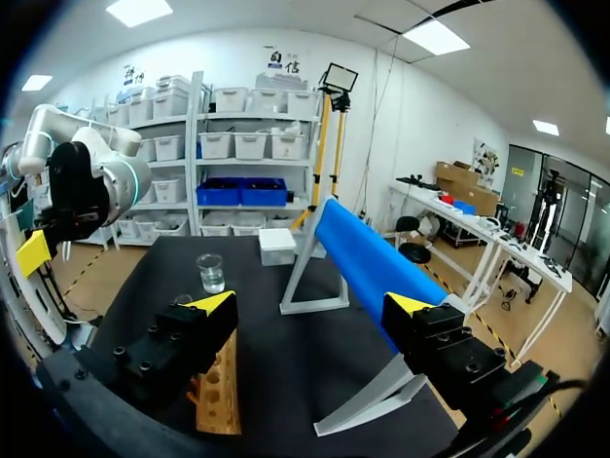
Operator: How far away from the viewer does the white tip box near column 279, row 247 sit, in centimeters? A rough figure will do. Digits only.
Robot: 60
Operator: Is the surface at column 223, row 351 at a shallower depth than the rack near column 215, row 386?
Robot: No
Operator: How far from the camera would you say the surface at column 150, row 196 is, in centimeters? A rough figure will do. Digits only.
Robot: 162
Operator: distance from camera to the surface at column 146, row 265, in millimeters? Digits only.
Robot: 514
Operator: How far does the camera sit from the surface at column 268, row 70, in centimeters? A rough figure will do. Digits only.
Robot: 179
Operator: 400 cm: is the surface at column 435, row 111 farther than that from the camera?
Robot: No
